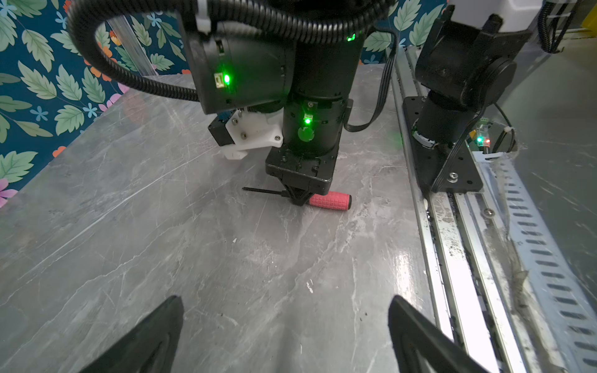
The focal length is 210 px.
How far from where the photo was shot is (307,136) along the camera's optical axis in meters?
0.185

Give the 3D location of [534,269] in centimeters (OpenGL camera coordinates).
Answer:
(25.4, -8.0, -21.6)

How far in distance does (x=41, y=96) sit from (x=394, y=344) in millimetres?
740

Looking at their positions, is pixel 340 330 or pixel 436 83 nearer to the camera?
pixel 340 330

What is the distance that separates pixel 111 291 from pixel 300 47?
338 millimetres

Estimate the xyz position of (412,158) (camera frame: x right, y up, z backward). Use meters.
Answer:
(0.191, 0.043, -0.325)

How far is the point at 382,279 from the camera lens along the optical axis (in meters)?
0.230

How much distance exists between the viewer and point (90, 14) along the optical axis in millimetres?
96

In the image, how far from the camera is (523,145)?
0.311m

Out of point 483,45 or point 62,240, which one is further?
point 62,240

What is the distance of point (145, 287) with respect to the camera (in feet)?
0.855

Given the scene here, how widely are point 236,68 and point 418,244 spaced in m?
0.257

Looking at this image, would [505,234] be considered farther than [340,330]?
Yes

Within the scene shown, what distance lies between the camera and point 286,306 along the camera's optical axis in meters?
0.227

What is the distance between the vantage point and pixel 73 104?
0.512 m

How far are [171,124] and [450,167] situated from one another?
54.4cm

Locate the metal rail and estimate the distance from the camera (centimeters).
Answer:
(452, 226), 25.5 centimeters

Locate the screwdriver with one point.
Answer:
(330, 200)

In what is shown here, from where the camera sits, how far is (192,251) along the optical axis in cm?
28.2
